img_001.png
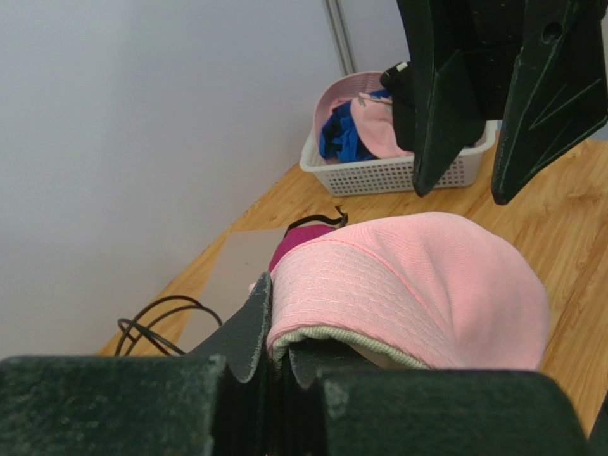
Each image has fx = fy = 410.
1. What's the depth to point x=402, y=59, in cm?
The camera is 96.4 centimetres from point x=402, y=59.
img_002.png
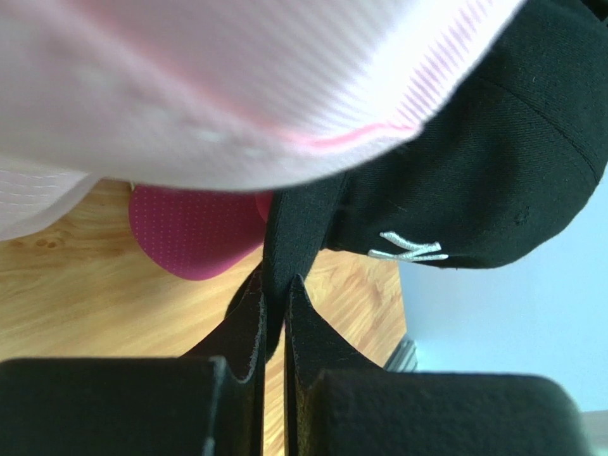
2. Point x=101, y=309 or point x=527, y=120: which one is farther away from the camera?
Point x=101, y=309 lies farther out.
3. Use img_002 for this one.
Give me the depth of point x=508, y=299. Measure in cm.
The depth is 78.5 centimetres.
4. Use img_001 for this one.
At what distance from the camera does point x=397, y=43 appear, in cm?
Point x=397, y=43 sits about 93.9 centimetres away.
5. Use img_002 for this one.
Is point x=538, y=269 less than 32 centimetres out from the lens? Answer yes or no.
no
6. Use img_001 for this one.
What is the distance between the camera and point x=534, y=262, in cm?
Somewhere near 62.0 centimetres.
